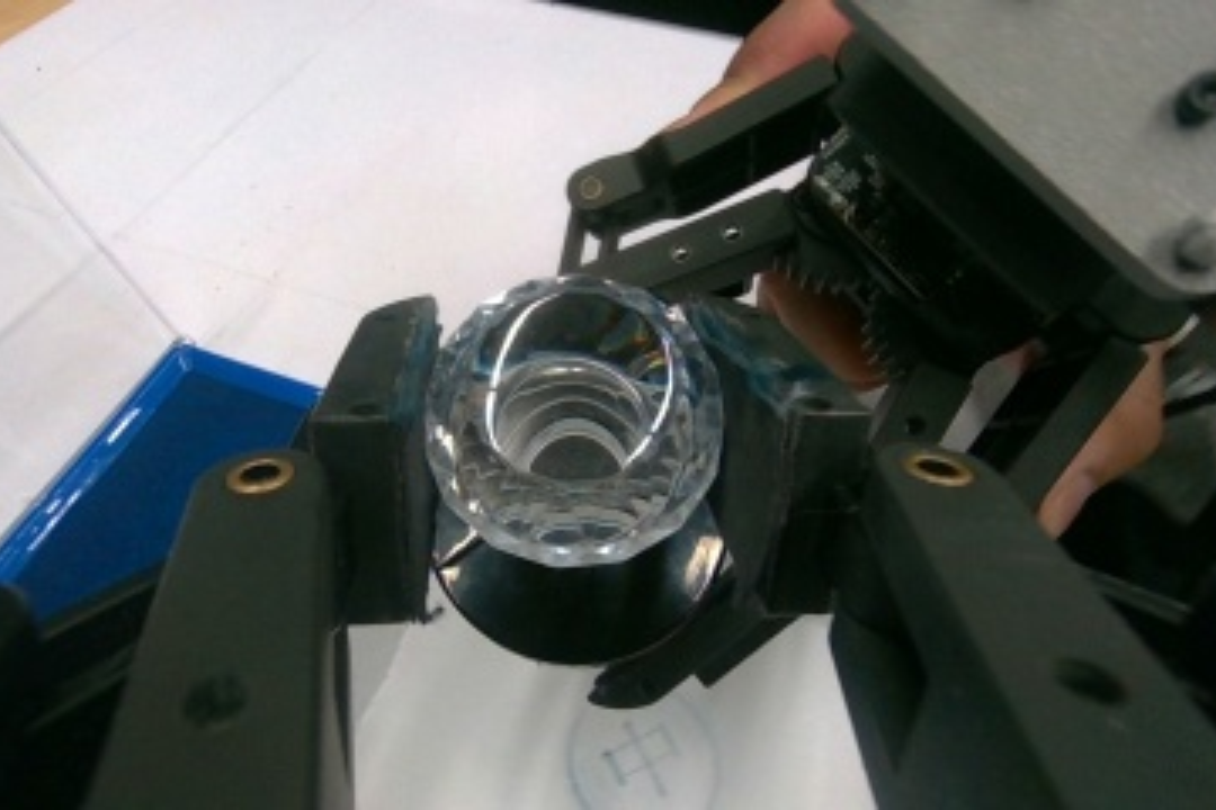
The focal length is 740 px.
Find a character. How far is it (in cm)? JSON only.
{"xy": [650, 761], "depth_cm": 19.2}
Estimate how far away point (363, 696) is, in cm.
19.5
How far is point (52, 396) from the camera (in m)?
0.249
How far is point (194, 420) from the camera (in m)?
0.230
